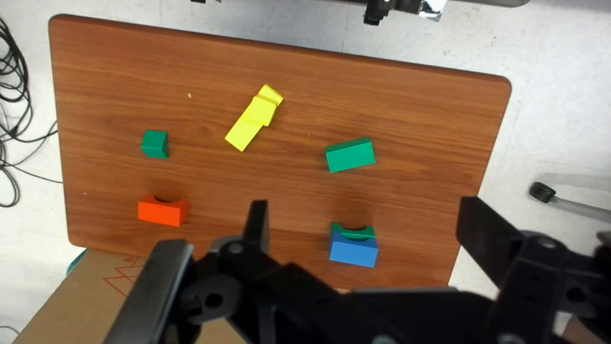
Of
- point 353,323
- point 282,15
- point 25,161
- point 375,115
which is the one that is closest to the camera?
point 353,323

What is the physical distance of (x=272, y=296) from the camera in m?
0.090

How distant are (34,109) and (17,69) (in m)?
0.121

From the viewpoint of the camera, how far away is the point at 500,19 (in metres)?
1.045

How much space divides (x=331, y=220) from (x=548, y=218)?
109.1 cm

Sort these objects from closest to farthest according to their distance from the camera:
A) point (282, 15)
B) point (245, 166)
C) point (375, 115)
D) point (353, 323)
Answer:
point (353, 323), point (375, 115), point (245, 166), point (282, 15)

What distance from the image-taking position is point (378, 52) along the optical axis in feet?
3.609

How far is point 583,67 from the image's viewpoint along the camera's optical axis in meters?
1.069

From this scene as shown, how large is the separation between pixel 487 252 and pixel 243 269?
95 mm

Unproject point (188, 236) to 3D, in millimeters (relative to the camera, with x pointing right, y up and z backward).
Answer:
(-179, -97, -534)

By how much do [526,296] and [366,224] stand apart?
42.5cm

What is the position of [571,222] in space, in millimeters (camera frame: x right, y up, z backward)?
(928, -174, -1228)

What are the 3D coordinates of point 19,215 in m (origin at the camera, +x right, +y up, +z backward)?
(-1.005, -0.149, -1.232)

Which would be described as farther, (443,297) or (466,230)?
(466,230)

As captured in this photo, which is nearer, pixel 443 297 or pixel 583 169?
pixel 443 297

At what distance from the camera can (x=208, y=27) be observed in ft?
3.650

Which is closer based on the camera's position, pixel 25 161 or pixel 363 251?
pixel 363 251

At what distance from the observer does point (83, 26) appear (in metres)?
0.452

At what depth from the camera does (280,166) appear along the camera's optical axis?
0.485 m

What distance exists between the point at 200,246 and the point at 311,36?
79.8 centimetres

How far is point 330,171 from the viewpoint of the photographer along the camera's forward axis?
0.447 metres

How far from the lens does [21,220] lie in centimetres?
124.0

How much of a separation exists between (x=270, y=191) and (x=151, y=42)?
0.248m
